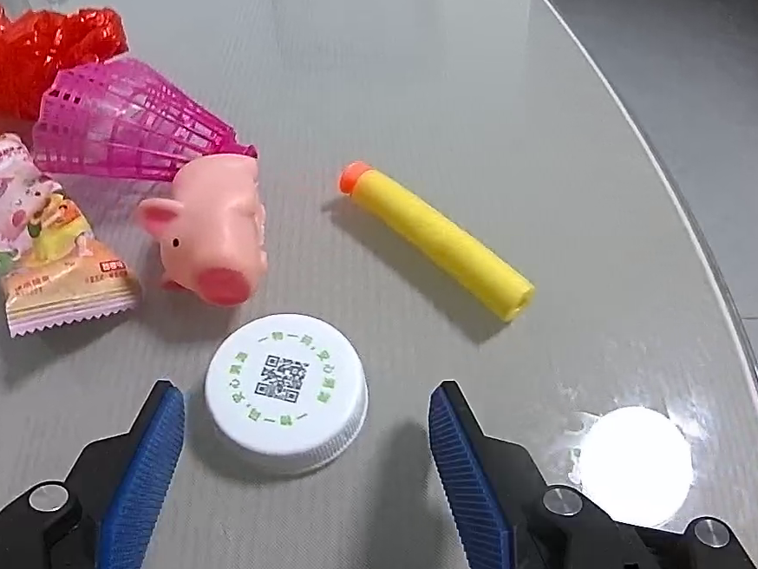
1. If a push sent the yellow foam dart sliding away from the pink plastic shuttlecock, which direction would it head from the camera's viewpoint, right or left?
right
2. From the camera's view, would pushing the pink toy pig on its left side make it slide toward the yellow foam dart?
yes
3. To get the pink toy pig sliding toward the pink snack wrapper, which side of it do I hit, left or right, camera view?
right
4. When passing the white lid over to the pink snack wrapper, does the object travel rightward in the photo?
no
5. If this picture were rotated 180 degrees, would the white lid end up to the right or left of the pink plastic shuttlecock?
left
